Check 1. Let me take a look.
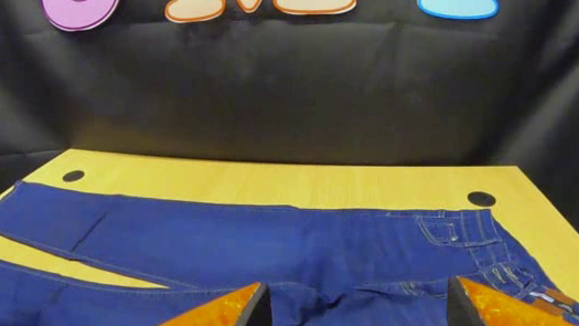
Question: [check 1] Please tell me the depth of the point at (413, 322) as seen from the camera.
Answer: Around 34.0 cm

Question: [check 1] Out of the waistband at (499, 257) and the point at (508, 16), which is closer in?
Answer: The waistband at (499, 257)

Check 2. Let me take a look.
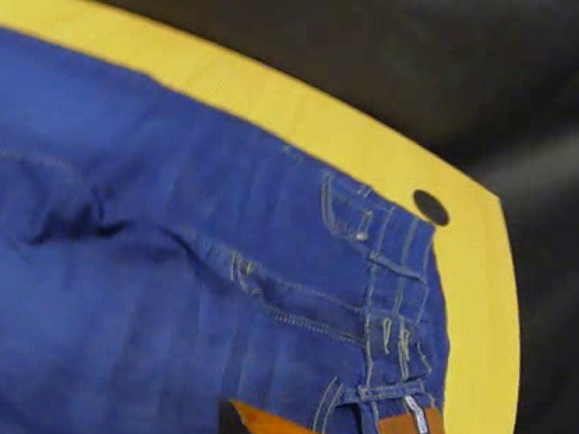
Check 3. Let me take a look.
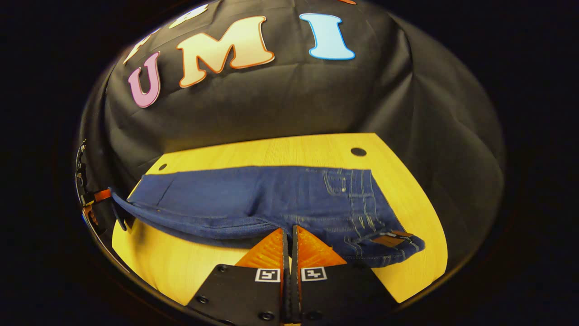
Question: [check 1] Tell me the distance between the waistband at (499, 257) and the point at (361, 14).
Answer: Around 55.6 cm

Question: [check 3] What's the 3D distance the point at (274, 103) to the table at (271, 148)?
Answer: Around 20.4 cm

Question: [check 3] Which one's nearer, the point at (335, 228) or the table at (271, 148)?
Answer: The point at (335, 228)

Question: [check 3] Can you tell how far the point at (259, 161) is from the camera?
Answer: Around 48.9 cm

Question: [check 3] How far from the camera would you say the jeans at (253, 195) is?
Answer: Around 33.3 cm

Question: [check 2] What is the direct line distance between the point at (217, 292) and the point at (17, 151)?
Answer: Around 19.2 cm

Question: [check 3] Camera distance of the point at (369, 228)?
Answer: Around 23.0 cm

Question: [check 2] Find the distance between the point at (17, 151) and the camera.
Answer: Around 28.6 cm

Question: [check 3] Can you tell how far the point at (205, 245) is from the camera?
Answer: Around 22.7 cm

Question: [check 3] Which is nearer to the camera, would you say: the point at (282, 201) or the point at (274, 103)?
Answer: The point at (282, 201)

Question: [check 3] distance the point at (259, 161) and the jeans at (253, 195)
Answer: Around 18.5 cm

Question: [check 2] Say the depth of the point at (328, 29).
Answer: Around 59.6 cm

